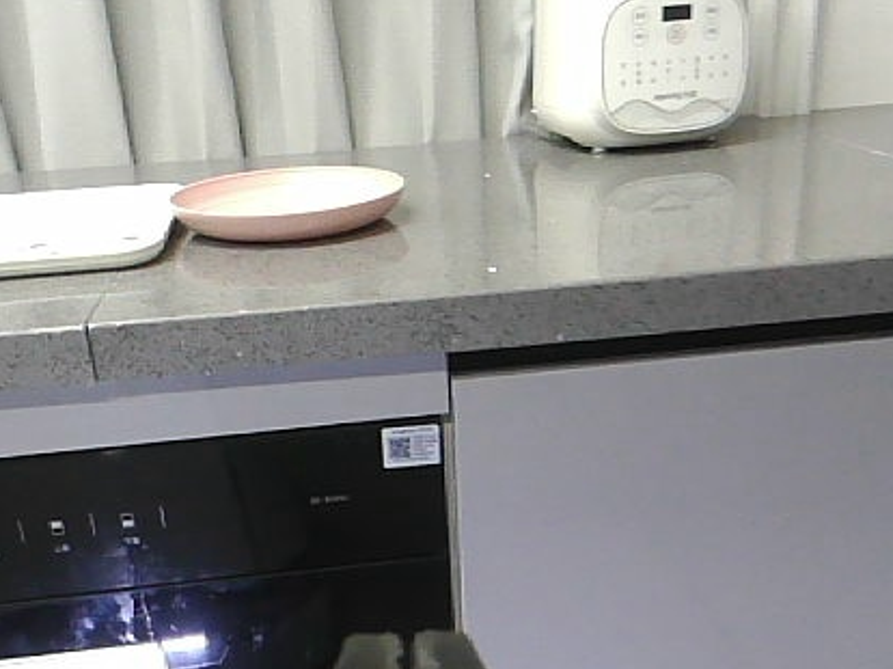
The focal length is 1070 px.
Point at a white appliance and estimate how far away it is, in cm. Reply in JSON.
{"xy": [641, 42], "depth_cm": 104.3}
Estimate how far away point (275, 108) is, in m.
1.259
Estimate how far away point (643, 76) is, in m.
1.057
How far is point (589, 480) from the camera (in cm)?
76.1
